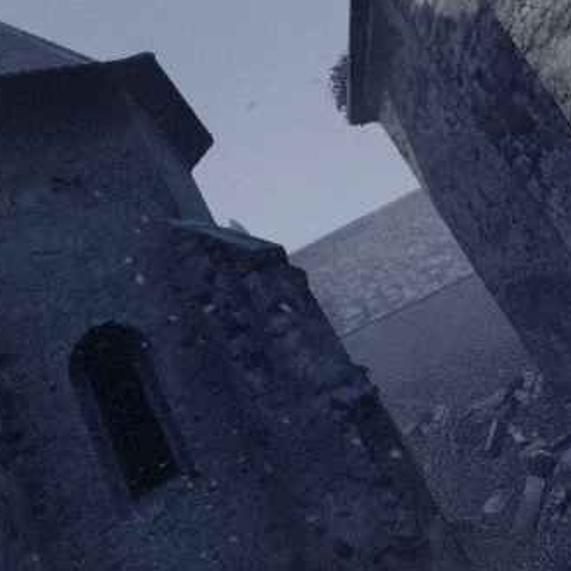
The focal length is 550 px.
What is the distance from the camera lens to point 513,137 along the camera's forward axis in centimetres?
561

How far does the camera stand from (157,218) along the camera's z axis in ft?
22.8

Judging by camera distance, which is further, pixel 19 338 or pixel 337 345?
pixel 337 345

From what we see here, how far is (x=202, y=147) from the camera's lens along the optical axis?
10.7 m

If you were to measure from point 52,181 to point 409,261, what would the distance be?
28.6 m

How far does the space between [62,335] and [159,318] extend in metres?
1.16

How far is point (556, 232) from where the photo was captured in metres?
6.00

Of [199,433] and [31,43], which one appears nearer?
[199,433]

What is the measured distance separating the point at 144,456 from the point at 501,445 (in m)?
6.56

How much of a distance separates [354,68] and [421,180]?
3023 millimetres

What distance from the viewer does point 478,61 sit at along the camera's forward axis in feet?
17.4

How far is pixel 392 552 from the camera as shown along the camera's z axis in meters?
6.06

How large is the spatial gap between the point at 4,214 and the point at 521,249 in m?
7.57

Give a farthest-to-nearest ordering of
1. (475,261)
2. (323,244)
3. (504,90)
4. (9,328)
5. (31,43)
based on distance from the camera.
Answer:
(323,244) → (475,261) → (31,43) → (9,328) → (504,90)

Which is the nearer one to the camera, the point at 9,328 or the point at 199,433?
the point at 9,328

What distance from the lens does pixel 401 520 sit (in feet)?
19.6

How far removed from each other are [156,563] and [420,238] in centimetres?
3058

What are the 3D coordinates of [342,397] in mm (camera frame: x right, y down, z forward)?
(521, 1113, 6140)

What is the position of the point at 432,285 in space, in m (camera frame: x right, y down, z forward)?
(7.38, -0.27, 31.38)

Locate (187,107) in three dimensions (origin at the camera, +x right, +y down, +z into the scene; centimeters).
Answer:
(-166, -300, 882)

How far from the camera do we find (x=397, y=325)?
31.3 metres

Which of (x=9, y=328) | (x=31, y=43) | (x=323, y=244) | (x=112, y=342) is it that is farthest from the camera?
(x=323, y=244)

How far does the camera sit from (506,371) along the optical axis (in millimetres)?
15441
